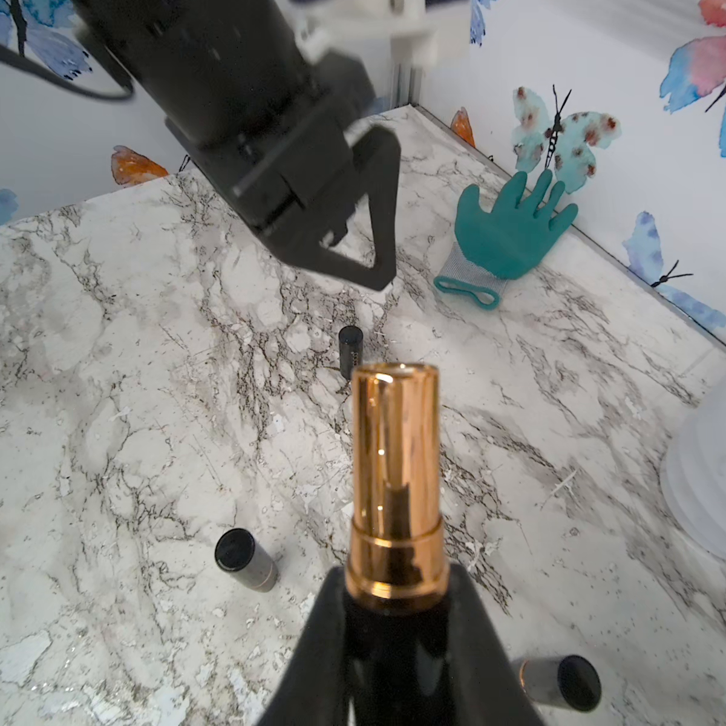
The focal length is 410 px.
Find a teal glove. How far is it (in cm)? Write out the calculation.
Pixel: (506, 238)
Edges: (458, 200), (536, 264)
Span in pixels = sqrt((536 - 458)**2 + (264 - 200)**2) = 101 px
Physical span ~ 11.3 cm
Distance = focal length * physical span / span in pixels = 410 * 11.3 / 101 = 45.9 cm
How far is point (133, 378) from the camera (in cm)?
33.6
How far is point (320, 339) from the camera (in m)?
0.370
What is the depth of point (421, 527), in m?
0.072
